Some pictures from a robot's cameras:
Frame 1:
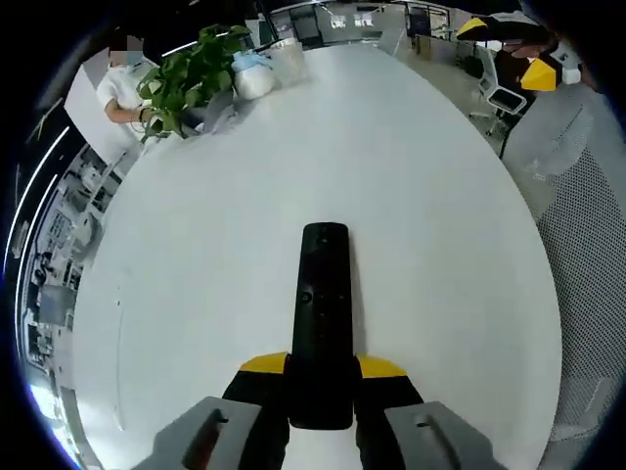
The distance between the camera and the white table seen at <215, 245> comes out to 210 millimeters.
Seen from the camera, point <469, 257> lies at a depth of 148 millimeters.
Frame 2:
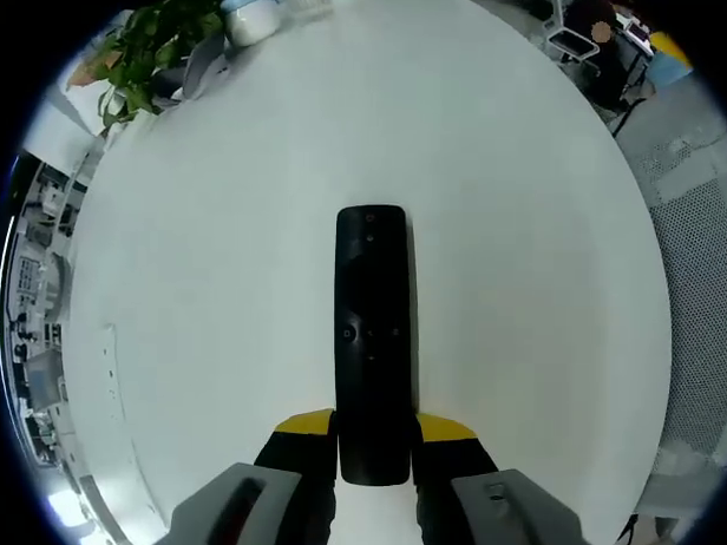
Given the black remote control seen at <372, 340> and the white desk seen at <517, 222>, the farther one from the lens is the white desk.
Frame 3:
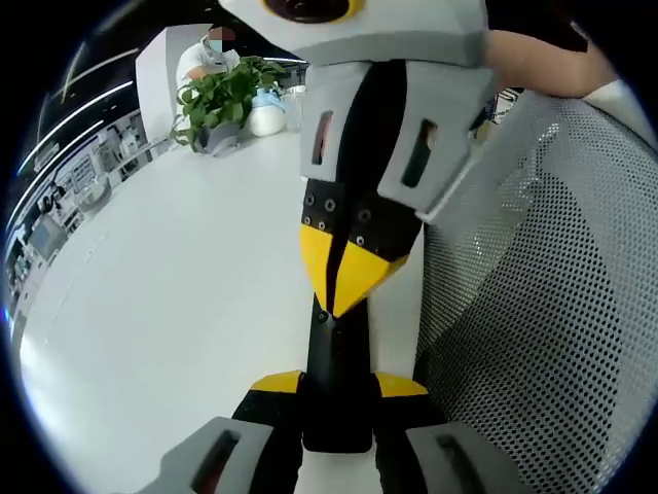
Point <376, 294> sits 165 millimeters from the camera.
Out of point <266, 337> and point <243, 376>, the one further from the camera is point <266, 337>.
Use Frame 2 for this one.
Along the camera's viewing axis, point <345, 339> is 111 millimeters out.
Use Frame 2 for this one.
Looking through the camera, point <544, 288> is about 119 millimeters away.
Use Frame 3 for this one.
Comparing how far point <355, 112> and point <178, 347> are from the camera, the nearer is point <355, 112>.
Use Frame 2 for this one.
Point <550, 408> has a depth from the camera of 101 millimeters.
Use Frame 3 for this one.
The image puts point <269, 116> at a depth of 493 millimeters.
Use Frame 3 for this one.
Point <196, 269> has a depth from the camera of 188 millimeters.
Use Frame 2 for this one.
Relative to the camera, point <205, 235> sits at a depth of 171 millimeters.
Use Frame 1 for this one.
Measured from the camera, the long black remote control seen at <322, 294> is 126 millimeters away.
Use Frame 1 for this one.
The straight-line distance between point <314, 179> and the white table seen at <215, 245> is 133 millimeters.
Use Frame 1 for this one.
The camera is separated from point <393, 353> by 131 millimeters.
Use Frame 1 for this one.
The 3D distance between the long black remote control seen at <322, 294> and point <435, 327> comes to 91 millimeters.
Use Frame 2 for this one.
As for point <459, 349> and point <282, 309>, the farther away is point <282, 309>.
